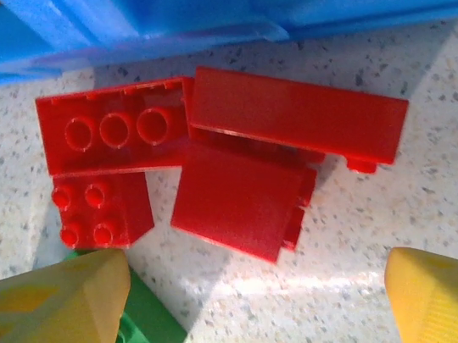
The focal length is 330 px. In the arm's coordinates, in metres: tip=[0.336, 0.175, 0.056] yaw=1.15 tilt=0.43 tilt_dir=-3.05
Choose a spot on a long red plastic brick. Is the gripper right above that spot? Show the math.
Long red plastic brick: at (356, 126)
Spot straight below the gripper: (265, 246)
Gap right in the picture ≈ 0.028 m
Gap up in the picture ≈ 0.039 m
Picture right, in the arm's axes = (cos(yaw), sin(yaw)) = (cos(1.15), sin(1.15)) = (0.408, 0.913)
Picture up, in the arm's axes = (-sin(yaw), cos(yaw)) = (-0.913, 0.408)
Move = gap right × picture right + gap up × picture up = 0.028 × (0.408, 0.913) + 0.039 × (-0.913, 0.408) = (-0.024, 0.041) m
Target = tip + move = (0.336, 0.175) + (-0.024, 0.041) = (0.312, 0.216) m
Distance to move = √((-0.024)² + 0.041²) = 0.048 m
Lined up (within 0.02 m)? 0.048 ≥ 0.02, so no
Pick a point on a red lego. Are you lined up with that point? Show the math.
Red lego: at (106, 212)
Spot straight below the gripper: (265, 246)
Gap right in the picture ≈ -0.066 m
Gap up in the picture ≈ 0.005 m
Picture right, in the arm's axes = (cos(yaw), sin(yaw)) = (cos(1.15), sin(1.15)) = (0.408, 0.913)
Picture up, in the arm's axes = (-sin(yaw), cos(yaw)) = (-0.913, 0.408)
Move = gap right × picture right + gap up × picture up = -0.066 × (0.408, 0.913) + 0.005 × (-0.913, 0.408) = (-0.031, -0.058) m
Target = tip + move = (0.336, 0.175) + (-0.031, -0.058) = (0.305, 0.117) m
Distance to move = √((-0.031)² + (-0.058)²) = 0.066 m
Lined up (within 0.02 m)? 0.066 ≥ 0.02, so no
